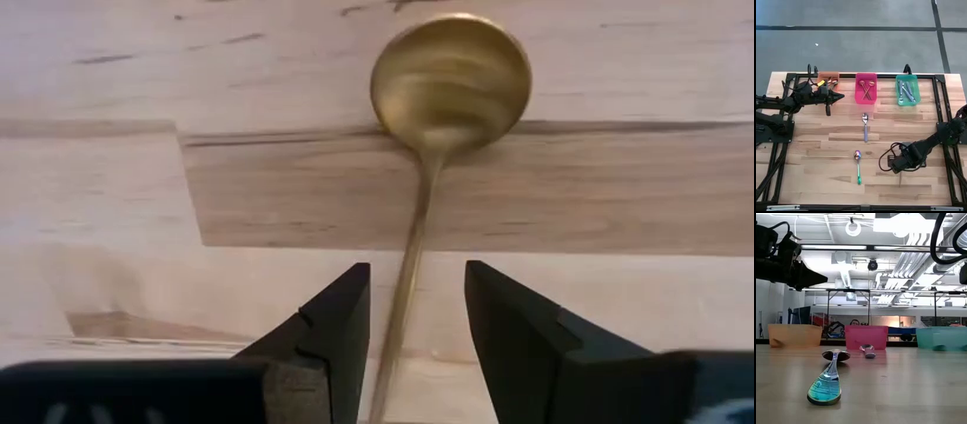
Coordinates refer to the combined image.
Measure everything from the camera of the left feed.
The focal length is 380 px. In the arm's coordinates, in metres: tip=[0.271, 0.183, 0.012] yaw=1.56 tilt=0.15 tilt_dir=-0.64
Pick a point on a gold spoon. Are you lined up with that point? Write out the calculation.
Gold spoon: at (451, 77)
Where the gripper would land: (421, 239)
Error right in the image: about 0.005 m
Error up in the image: about 0.052 m
Image right, in the arm's axes = (cos(yaw), sin(yaw)) = (cos(1.56), sin(1.56)) = (0.011, 1.000)
Image up, in the arm's axes = (-sin(yaw), cos(yaw)) = (-1.000, 0.011)
Move = error right * image right + error up * image up = 0.005 * (0.011, 1.000) + 0.052 * (-1.000, 0.011) = (-0.052, 0.006) m
Target = tip + move = (0.271, 0.183) + (-0.052, 0.006) = (0.219, 0.189) m
Length of the move = sqrt((-0.052)^2 + 0.006^2) = 0.052 m
Lined up (within 0.02 m)? 0.052 >= 0.02, so no
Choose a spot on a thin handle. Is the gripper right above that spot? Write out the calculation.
Thin handle: at (409, 283)
Where the gripper would land: (421, 239)
Error right in the image: about -0.003 m
Error up in the image: about -0.018 m
Image right, in the arm's axes = (cos(yaw), sin(yaw)) = (cos(1.56), sin(1.56)) = (0.011, 1.000)
Image up, in the arm's axes = (-sin(yaw), cos(yaw)) = (-1.000, 0.011)
Move = error right * image right + error up * image up = -0.003 * (0.011, 1.000) + (-0.018) * (-1.000, 0.011) = (0.018, -0.003) m
Target = tip + move = (0.271, 0.183) + (0.018, -0.003) = (0.289, 0.180) m
Length of the move = sqrt(0.018^2 + (-0.003)^2) = 0.018 m
Lined up (within 0.02 m)? 0.018 < 0.02, so yes
